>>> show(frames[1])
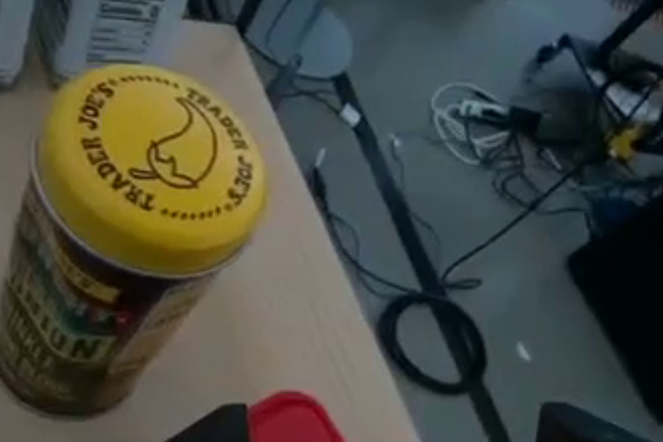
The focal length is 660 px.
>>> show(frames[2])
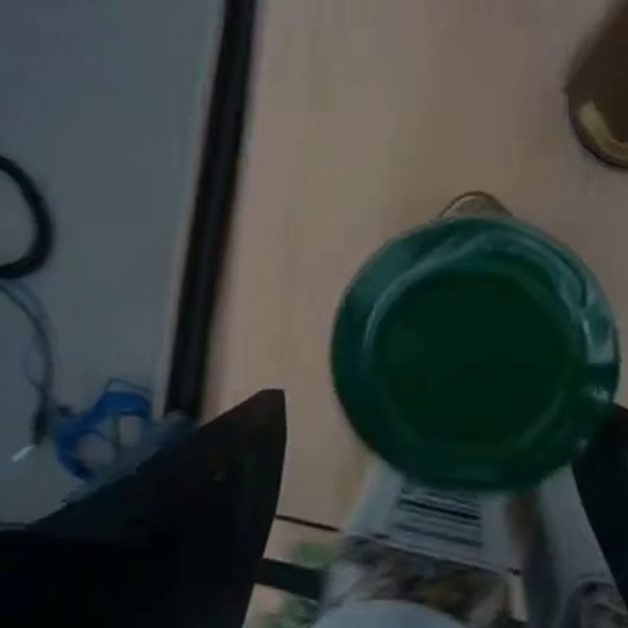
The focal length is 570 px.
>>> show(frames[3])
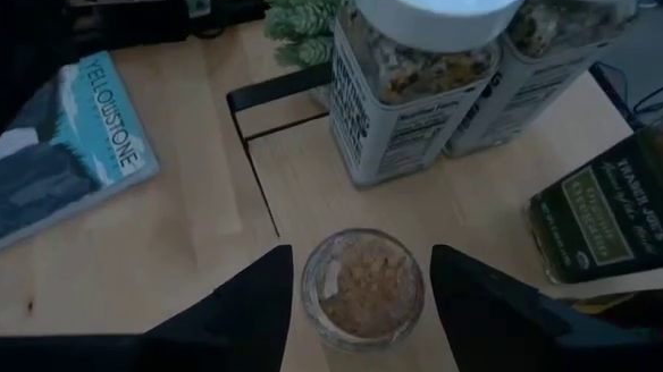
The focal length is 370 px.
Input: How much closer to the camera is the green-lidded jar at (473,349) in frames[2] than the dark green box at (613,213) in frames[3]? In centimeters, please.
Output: 4 cm
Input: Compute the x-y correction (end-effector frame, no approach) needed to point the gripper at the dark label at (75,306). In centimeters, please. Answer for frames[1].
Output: left 7 cm; up 1 cm
